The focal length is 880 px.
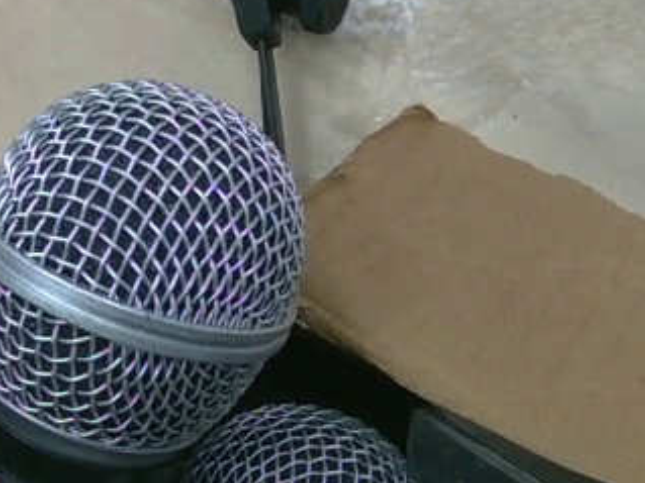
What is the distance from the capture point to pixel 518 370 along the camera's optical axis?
0.153 metres

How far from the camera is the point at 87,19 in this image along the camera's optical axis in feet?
1.073

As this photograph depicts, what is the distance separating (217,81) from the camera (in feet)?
1.024

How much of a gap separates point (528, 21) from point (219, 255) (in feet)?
0.682

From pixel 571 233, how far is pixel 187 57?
0.609ft

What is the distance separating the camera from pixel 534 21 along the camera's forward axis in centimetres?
29.4

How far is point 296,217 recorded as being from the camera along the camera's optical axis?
13.1 cm

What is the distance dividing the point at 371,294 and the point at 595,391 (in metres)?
0.039

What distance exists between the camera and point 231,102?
12.21 inches

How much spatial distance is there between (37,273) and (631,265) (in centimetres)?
10.9

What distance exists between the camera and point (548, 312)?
160 mm

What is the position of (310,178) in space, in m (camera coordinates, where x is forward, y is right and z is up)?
(0.300, -0.005, 0.021)

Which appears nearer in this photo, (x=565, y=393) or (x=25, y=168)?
(x=25, y=168)

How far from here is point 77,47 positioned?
1.071 feet

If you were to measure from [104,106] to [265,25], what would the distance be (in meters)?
0.158

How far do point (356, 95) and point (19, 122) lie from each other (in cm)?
13.0

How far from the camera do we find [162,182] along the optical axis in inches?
4.57

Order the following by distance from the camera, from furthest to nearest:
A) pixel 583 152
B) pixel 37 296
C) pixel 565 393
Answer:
pixel 583 152, pixel 565 393, pixel 37 296

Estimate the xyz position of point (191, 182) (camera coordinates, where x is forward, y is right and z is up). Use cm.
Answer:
(11.8, -1.8, 0.8)

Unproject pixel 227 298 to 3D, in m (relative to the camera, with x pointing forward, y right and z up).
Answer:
(0.118, -0.013, -0.008)

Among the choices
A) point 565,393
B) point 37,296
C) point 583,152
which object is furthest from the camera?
point 583,152

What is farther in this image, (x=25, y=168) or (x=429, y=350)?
(x=429, y=350)

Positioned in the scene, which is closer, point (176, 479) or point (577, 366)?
point (176, 479)
